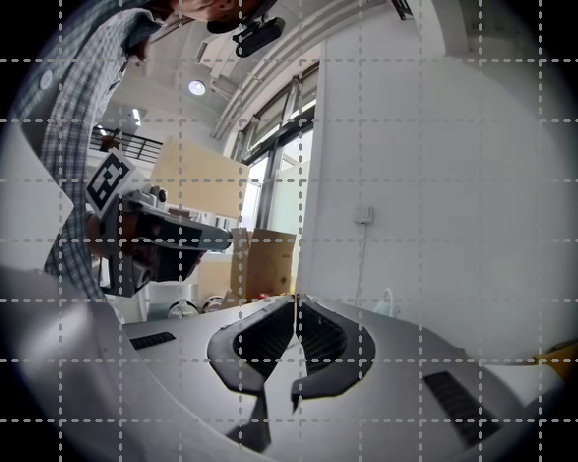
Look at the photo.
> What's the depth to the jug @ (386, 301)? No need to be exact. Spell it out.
thirty-two centimetres
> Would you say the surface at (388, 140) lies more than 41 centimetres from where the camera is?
yes
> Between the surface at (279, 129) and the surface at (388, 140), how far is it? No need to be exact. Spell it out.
one hundred eighty-two centimetres
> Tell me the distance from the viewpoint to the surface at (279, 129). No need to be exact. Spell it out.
one hundred eighty-two centimetres
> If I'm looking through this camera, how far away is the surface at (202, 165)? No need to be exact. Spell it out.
one hundred fifteen centimetres
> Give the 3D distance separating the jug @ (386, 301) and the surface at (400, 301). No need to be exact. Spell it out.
twenty-one centimetres
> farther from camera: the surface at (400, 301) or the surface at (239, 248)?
the surface at (239, 248)
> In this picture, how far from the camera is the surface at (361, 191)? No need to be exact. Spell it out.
sixty-three centimetres
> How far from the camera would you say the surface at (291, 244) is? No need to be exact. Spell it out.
ninety-three centimetres
